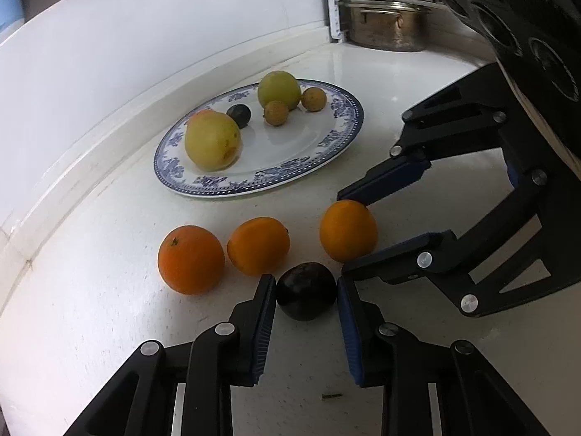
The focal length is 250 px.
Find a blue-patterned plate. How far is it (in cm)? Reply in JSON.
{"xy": [275, 155], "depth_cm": 21.1}
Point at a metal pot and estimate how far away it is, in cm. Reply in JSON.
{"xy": [395, 26], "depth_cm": 38.1}
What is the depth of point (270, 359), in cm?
11.1
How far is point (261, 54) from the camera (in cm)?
37.2
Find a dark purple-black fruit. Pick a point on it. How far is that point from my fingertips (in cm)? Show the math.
Where the fingertips would meet: at (304, 283), depth ≈ 13.1 cm
Dark purple-black fruit: at (307, 288), depth ≈ 10.9 cm
Ahead = object depth - fingertip depth = 10.9 - 13.1 = -2.2 cm
Right of the fingertips ≈ 0.1 cm
Down from the fingertips ≈ -0.3 cm
Distance = sqrt(ahead^2 + right^2 + down^2) = sqrt((-2.2)^2 + 0.1^2 + (-0.3)^2) = 2.2 cm
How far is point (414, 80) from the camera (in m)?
0.313
